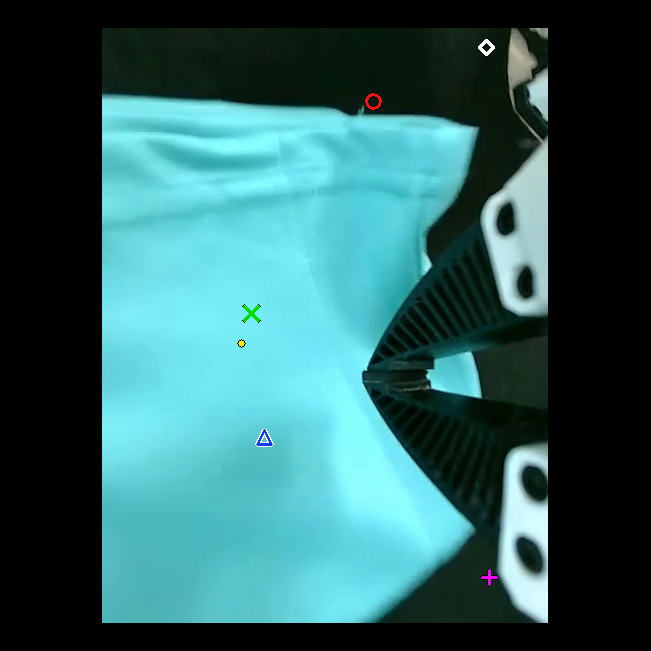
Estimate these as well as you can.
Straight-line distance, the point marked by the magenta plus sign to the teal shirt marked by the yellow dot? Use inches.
Close to 6.9 inches.
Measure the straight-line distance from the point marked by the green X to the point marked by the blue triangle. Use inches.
1.9 inches or so.
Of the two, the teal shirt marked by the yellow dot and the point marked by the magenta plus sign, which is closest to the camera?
The teal shirt marked by the yellow dot, by the look of it.
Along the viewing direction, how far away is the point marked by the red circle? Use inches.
7.1 inches, roughly.
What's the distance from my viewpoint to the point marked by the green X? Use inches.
Depth: 6.3 inches.
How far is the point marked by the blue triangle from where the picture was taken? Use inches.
Somewhere near 6.4 inches.
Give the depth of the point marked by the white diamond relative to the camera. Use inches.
It's roughly 8.1 inches from the lens.
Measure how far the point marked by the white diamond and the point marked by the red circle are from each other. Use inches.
roughly 3.0 inches
